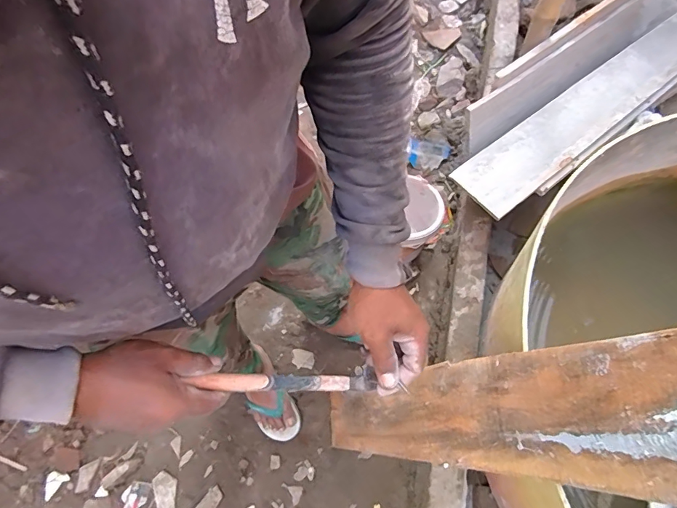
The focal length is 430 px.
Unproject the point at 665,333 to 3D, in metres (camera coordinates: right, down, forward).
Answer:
(0.341, 0.083, 0.420)

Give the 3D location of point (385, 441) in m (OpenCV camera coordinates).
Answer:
(0.104, 0.402, 0.923)

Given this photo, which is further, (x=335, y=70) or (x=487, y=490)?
(x=487, y=490)

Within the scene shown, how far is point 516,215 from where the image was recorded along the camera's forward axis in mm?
1236

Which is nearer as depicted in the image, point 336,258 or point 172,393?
point 172,393

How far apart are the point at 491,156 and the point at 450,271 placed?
401mm

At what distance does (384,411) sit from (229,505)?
581 millimetres

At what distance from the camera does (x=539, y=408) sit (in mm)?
559

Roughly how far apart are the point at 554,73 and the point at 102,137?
4.437 ft

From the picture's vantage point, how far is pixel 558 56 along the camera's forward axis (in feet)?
3.874

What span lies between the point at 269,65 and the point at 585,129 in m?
1.089

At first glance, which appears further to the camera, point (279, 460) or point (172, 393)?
point (279, 460)

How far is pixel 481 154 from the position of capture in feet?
3.466

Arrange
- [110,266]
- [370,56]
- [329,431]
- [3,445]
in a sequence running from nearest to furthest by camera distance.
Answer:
[110,266]
[370,56]
[329,431]
[3,445]

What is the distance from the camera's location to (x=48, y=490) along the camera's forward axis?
1.274m

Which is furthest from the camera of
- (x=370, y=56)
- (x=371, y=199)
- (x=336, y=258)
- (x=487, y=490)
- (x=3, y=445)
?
(x=3, y=445)

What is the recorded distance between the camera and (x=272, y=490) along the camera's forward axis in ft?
3.930

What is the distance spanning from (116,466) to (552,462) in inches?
47.31

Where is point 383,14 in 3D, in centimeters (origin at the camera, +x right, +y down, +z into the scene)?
(3.6, -18.7, 33.5)

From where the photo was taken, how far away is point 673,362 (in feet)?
1.344

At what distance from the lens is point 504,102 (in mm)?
1156

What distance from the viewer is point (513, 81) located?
1086 mm

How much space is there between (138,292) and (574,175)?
0.730 metres
